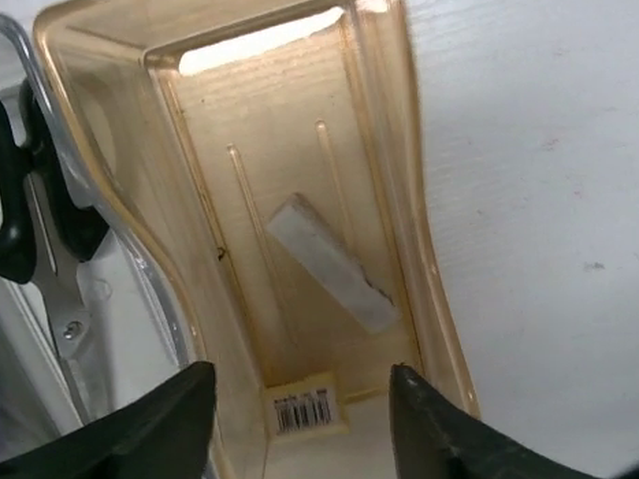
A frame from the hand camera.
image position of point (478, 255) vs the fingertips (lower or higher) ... Higher
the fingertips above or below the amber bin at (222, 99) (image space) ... Below
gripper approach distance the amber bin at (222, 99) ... 3in
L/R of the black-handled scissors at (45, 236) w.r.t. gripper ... Left
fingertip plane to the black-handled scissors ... 2in
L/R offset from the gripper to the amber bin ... Left by 1in
